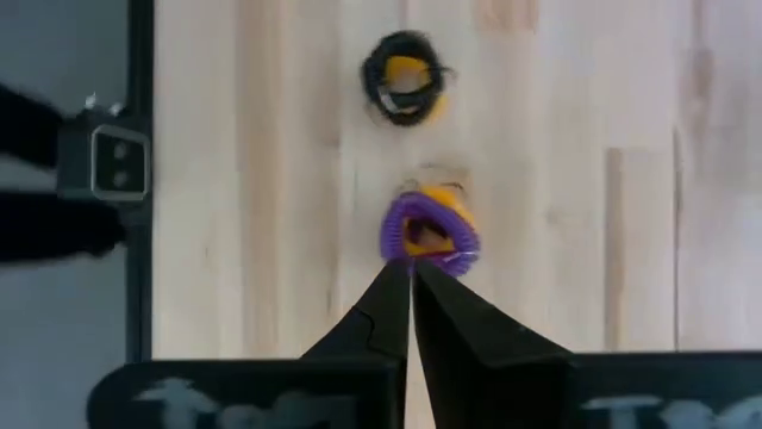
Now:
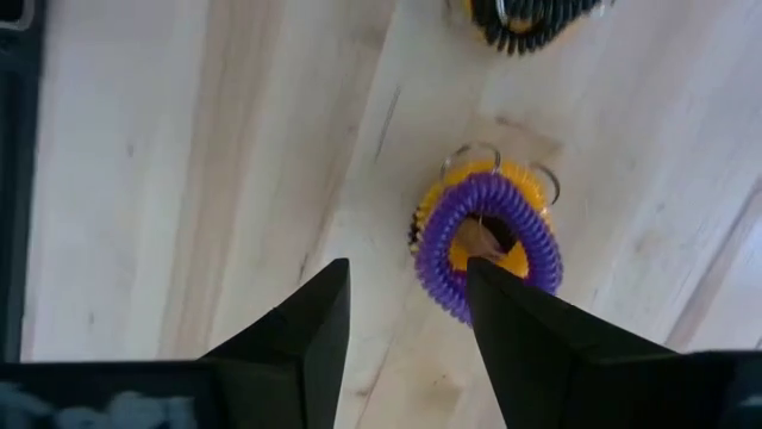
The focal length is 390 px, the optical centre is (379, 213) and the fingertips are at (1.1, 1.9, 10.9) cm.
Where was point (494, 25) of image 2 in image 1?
[395, 115]
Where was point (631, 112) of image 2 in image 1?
[504, 137]
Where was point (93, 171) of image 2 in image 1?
[186, 269]
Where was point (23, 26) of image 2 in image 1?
[144, 195]
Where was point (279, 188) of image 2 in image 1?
[301, 251]
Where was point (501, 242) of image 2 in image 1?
[442, 234]
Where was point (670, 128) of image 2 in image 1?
[533, 139]
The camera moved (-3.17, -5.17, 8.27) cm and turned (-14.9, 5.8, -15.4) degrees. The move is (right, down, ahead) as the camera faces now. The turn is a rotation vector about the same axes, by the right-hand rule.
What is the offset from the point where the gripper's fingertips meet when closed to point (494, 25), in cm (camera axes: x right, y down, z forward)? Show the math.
Match in image 1: (395, 115)
Lens distortion: small
With the camera's turn undone = (395, 115) rotated by (14.9, -5.8, 15.4) degrees = (398, 2)
Shift in x = 398 - 494 = -96 px
Pixels from centre = 398 - 379 = 19 px
Depth = (focal length * move right - pixels from centre * move ahead) / shift = (390 * (-3.17) - 19 * 8.27) / (-96) = (-1236.3 - 157.13) / (-96) = -1393.43 / (-96) = 14.5 cm
Right of the camera = (x - centre x) * depth / focal length = (494 - 379) * 14.5 / 390 = 4.3 cm
Down from the camera = (y - centre y) * depth / focal length = (25 - 213) * 14.5 / 390 = -7.0 cm
Offset = (right, down, depth) - fingertips = (4.3, -7.0, 14.5) - (1.1, 1.9, 10.9) = (3.2, -8.9, 3.6) cm
Would closing now pinch that exact spot? no
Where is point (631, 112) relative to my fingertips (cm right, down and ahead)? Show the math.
Match in image 1: (504, 137)
Lens distortion: small
With the camera's turn undone = (504, 137) rotated by (14.9, -5.8, 15.4) degrees = (500, 63)
Shift in x = 500 - 631 = -131 px
Pixels from centre = 500 - 379 = 121 px
Depth = (focal length * move right - pixels from centre * move ahead) / shift = (390 * (-3.17) - 121 * 8.27) / (-131) = (-1236.3 - 1000.67) / (-131) = -2236.97 / (-131) = 17.1 cm
Right of the camera ≈ 11.2 cm
Down from the camera ≈ -4.5 cm
Offset = (right, down, depth) - fingertips = (11.2, -4.5, 17.1) - (1.1, 1.9, 10.9) = (10.1, -6.4, 6.2) cm
Would closing now pinch that exact spot? no
